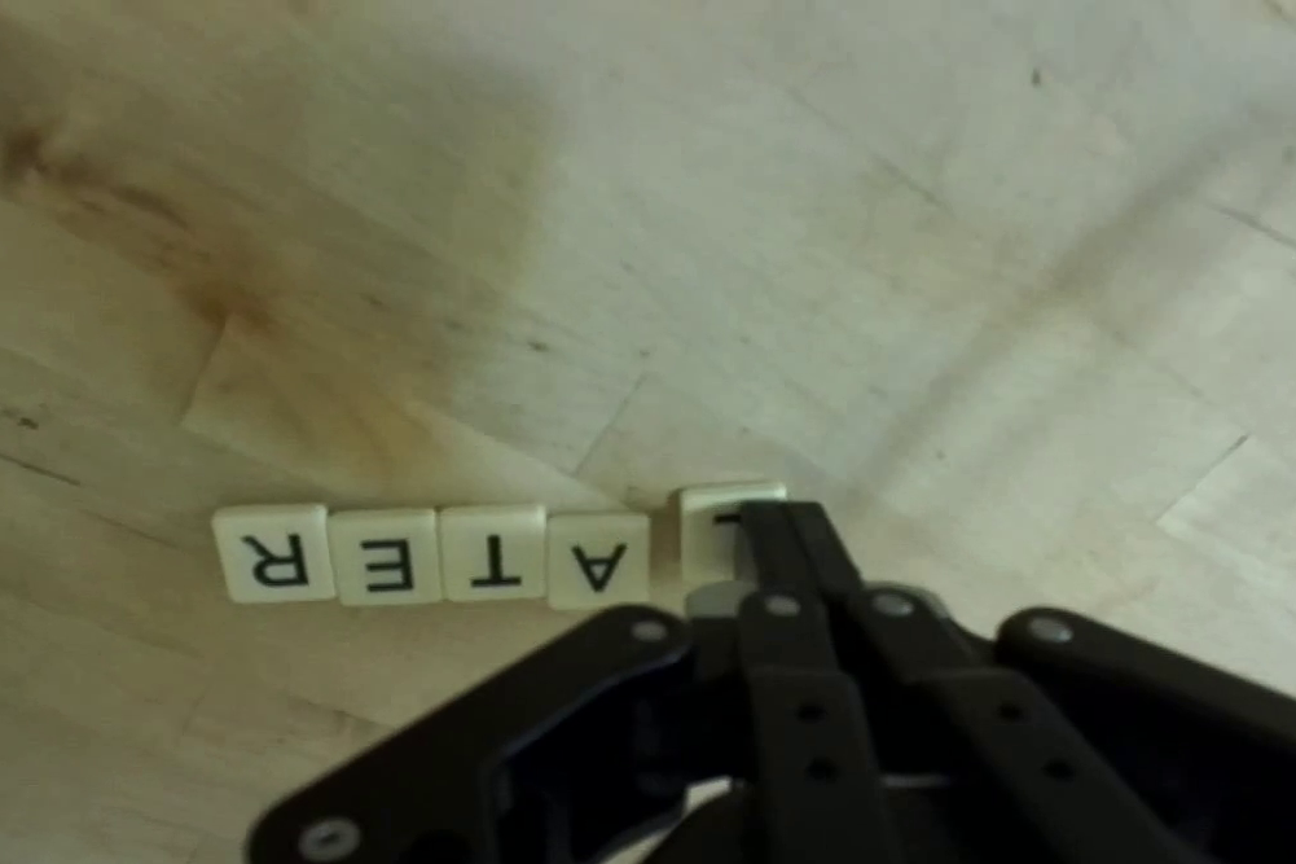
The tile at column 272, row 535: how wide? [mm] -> About 18 mm.
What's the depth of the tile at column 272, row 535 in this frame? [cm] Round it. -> About 16 cm.
